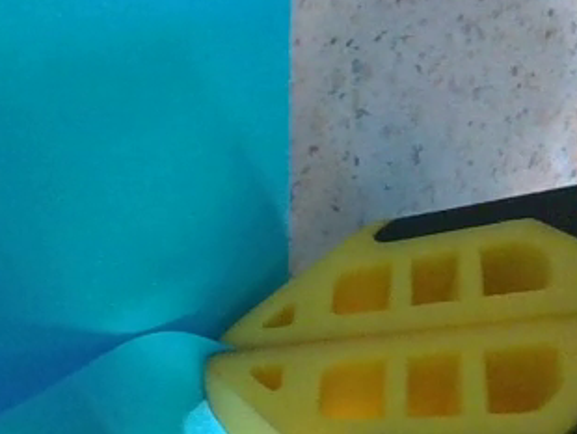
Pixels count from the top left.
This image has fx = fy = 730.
Prompt: Which of the two, pixel (389,194) or pixel (267,230), is further from the camera?
Response: Probably pixel (389,194).

Prompt: I want to know how far pixel (289,190) is from the camera.
Response: 0.137 m.

Prompt: Give me the depth of pixel (328,282).
Response: The camera is 0.127 m from pixel (328,282).

Prompt: what is distance of pixel (442,215) to the camera
Response: Estimated at 0.130 m.

Prompt: Depth to pixel (501,243), please.
Response: It's 0.120 m away.

Prompt: Tell me the distance from the viewpoint to pixel (449,246).
Response: Somewhere near 0.123 m.

Prompt: Let me check the distance from pixel (328,282) to pixel (389,194).
Response: Around 0.040 m, point to point.

